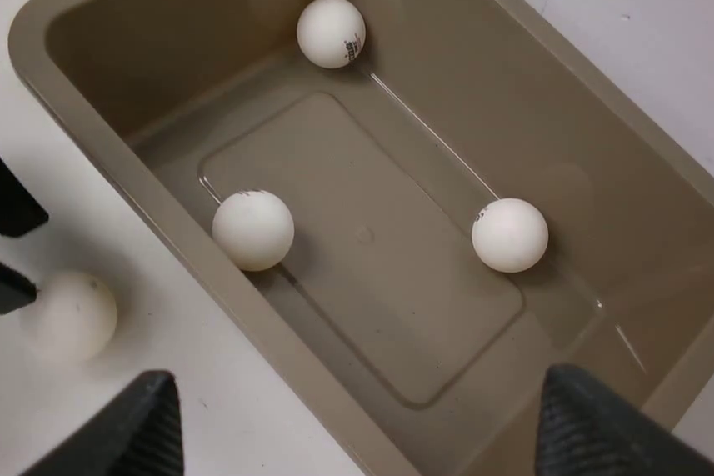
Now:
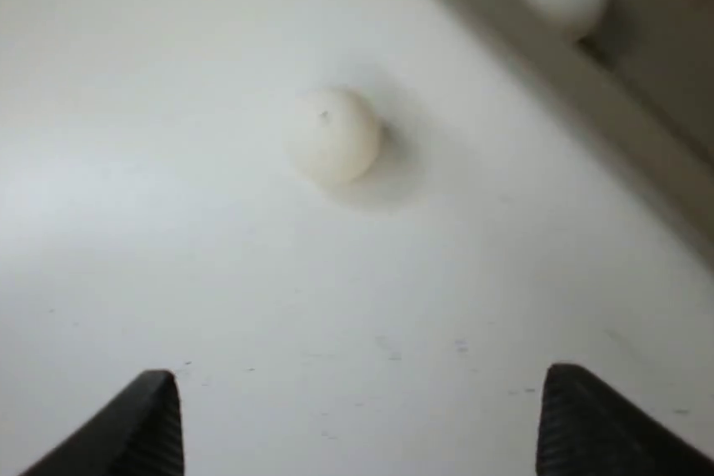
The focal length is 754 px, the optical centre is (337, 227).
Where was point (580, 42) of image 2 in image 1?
[271, 269]
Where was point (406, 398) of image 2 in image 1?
out of view
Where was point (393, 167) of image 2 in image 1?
[103, 371]
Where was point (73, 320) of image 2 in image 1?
out of view
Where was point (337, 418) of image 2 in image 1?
out of view
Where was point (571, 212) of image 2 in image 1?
[262, 413]
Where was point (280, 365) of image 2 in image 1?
out of view
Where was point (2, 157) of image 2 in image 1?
out of view
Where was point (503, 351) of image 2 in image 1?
out of view
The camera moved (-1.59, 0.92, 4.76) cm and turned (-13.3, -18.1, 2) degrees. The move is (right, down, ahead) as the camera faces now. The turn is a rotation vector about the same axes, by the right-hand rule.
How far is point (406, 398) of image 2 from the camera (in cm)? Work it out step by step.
Match in image 1: out of view, so can't triangulate
Estimated depth ≈ 29.4 cm
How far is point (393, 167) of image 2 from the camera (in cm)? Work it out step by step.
Match in image 1: (103, 371)
Lens distortion: small
Without the rotation = (103, 371) rotated by (13.3, 18.1, -2) degrees = (353, 194)
Shift in x = 353 - 393 = -40 px
Pixels from centre = 353 - 337 = 16 px
Depth = (focal length * move right - pixels from centre * move ahead) / shift = (754 * (-1.59) - 16 * 4.76) / (-40) = (-1198.86 - 76.16) / (-40) = -1275.02 / (-40) = 31.9 cm
